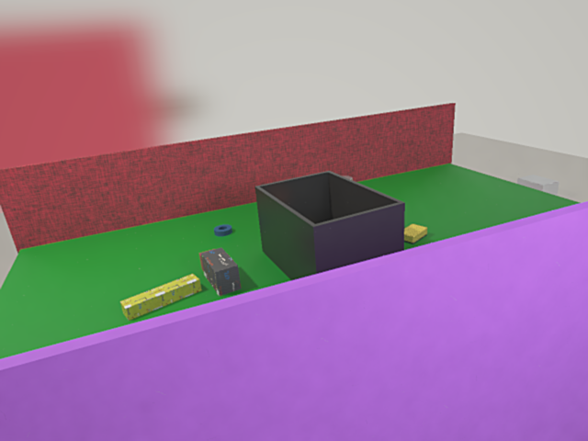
(1) Quick sanity check: the sponge @ (414, 233) more than 60 cm out from the camera?
a. No b. Yes
Solution: b. Yes
(2) In this image, which is closer: the box @ (160, 297) or the point at (455, 423)?
a. the point at (455, 423) b. the box @ (160, 297)
Solution: a. the point at (455, 423)
(3) What distance separates the point at (356, 262) from the camera?
a. 105.3 cm b. 60.5 cm
Solution: a. 105.3 cm
(4) Which is closer to where the photo was taken from, the point at (231, 261) or the point at (427, 196)?
a. the point at (231, 261) b. the point at (427, 196)
Solution: a. the point at (231, 261)
(5) Does the point at (371, 181) sit beyond the 300 cm mark from the camera?
a. No b. Yes
Solution: a. No
(6) How far away does the point at (270, 243) sit from the point where this was shot?
a. 127.4 cm b. 72.3 cm c. 224.6 cm
Solution: a. 127.4 cm
(7) Give the depth of the point at (395, 233) relative to the camera.
a. 108.1 cm b. 401.1 cm c. 208.2 cm
Solution: a. 108.1 cm
(8) Between the box @ (160, 297) and the sponge @ (414, 233), how far is it?
a. 134.1 cm b. 78.0 cm c. 395.5 cm d. 230.3 cm
Solution: b. 78.0 cm
